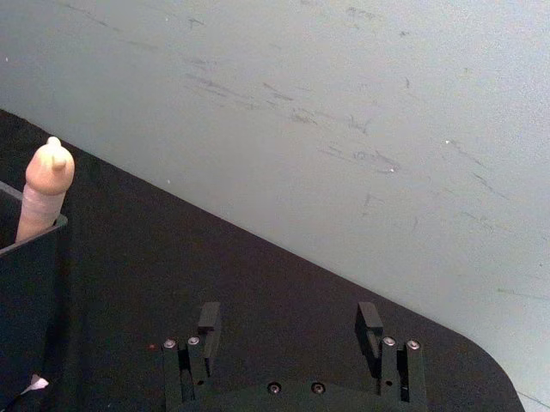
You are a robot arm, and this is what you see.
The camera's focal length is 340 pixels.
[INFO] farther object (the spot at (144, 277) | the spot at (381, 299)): the spot at (381, 299)
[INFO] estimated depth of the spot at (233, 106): 40.9 cm
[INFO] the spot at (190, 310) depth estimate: 31.2 cm
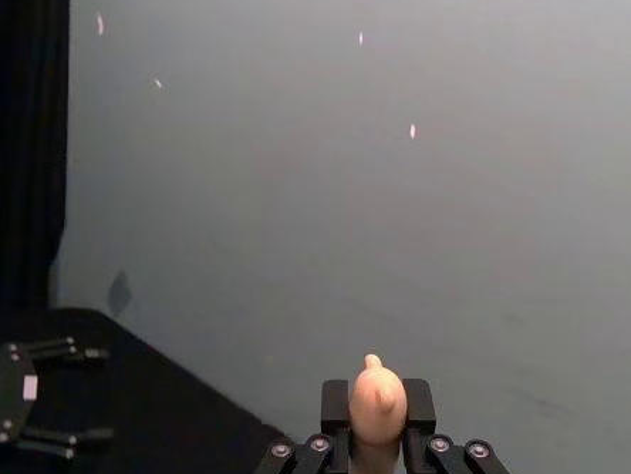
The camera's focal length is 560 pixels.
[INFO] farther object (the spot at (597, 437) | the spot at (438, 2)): the spot at (438, 2)
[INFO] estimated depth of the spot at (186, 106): 74.0 cm
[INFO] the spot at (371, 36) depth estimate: 53.8 cm
